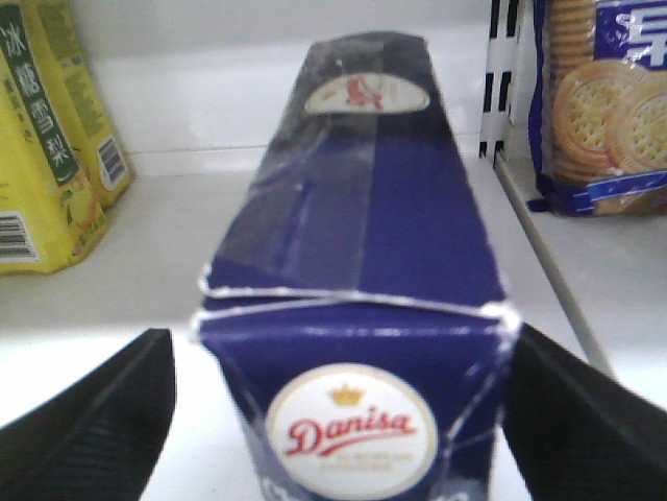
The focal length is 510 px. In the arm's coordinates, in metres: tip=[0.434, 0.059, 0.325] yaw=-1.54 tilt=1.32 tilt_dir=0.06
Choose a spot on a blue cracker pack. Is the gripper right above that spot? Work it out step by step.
Blue cracker pack: at (604, 105)
Spot straight below the gripper: (333, 361)
Gap right in the picture ≈ 0.135 m
Gap up in the picture ≈ 0.165 m
Picture right, in the arm's axes = (cos(yaw), sin(yaw)) = (cos(-1.54), sin(-1.54)) = (0.031, -1.000)
Picture up, in the arm's axes = (-sin(yaw), cos(yaw)) = (1.000, 0.031)
Move = gap right × picture right + gap up × picture up = 0.135 × (0.031, -1.000) + 0.165 × (1.000, 0.031) = (0.169, -0.130) m
New position = tip + move = (0.434, 0.059) + (0.169, -0.130) = (0.603, -0.071) m
Length of the move = √(0.169² + (-0.130)²) = 0.213 m
Lined up (within 0.02 m)? 0.213 ≥ 0.02, so no
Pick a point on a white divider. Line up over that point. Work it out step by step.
White divider: at (543, 259)
Spot straight below the gripper: (333, 361)
Gap right in the picture ≈ 0.104 m
Gap up in the picture ≈ 0.130 m
Picture right, in the arm's axes = (cos(yaw), sin(yaw)) = (cos(-1.54), sin(-1.54)) = (0.031, -1.000)
Picture up, in the arm's axes = (-sin(yaw), cos(yaw)) = (1.000, 0.031)
Move = gap right × picture right + gap up × picture up = 0.104 × (0.031, -1.000) + 0.130 × (1.000, 0.031) = (0.133, -0.100) m
New position = tip + move = (0.434, 0.059) + (0.133, -0.100) = (0.567, -0.041) m
Length of the move = √(0.133² + (-0.100)²) = 0.166 m
Already lined up (within 0.02 m)? 0.166 ≥ 0.02, so no
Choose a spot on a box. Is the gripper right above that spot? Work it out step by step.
Box: at (46, 158)
Spot straight below the gripper: (333, 361)
Gap right in the picture ≈ -0.156 m
Gap up in the picture ≈ 0.171 m
Picture right, in the arm's axes = (cos(yaw), sin(yaw)) = (cos(-1.54), sin(-1.54)) = (0.031, -1.000)
Picture up, in the arm's axes = (-sin(yaw), cos(yaw)) = (1.000, 0.031)
Move = gap right × picture right + gap up × picture up = -0.156 × (0.031, -1.000) + 0.171 × (1.000, 0.031) = (0.166, 0.161) m
New position = tip + move = (0.434, 0.059) + (0.166, 0.161) = (0.600, 0.220) m
Length of the move = √(0.166² + 0.161²) = 0.231 m
Lined up (within 0.02 m)? 0.231 ≥ 0.02, so no
